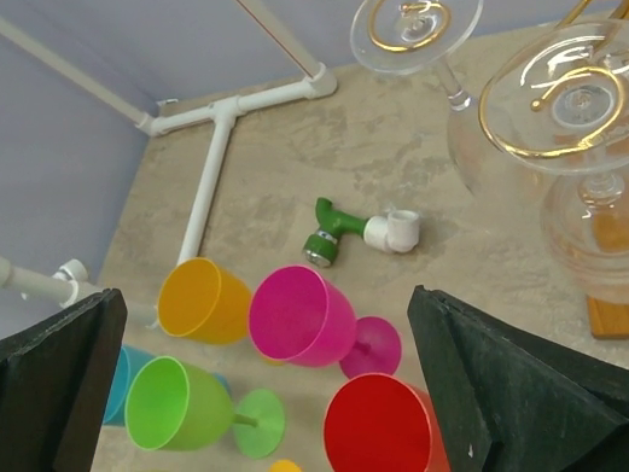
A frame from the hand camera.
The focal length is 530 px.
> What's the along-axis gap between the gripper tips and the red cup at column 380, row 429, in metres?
About 0.058m, forward only.
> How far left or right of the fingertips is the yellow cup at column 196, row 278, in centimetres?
Best guess: 8.3cm left.
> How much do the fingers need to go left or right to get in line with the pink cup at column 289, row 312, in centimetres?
It's 1.6cm right.
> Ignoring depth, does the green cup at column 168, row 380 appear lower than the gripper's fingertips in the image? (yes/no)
Yes.
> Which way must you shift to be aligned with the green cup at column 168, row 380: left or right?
left
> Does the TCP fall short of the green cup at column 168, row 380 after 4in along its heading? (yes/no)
yes
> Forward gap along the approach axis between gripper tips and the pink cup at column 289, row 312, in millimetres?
178mm from the fingertips.
